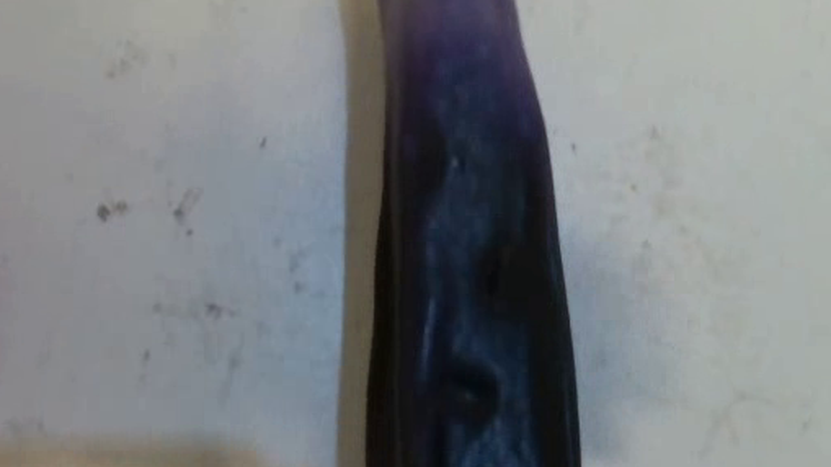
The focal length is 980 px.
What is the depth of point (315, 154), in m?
0.222
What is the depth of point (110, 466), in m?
0.216
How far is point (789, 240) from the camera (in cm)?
23.4
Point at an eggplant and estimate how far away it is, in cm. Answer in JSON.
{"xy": [474, 440], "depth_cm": 18.7}
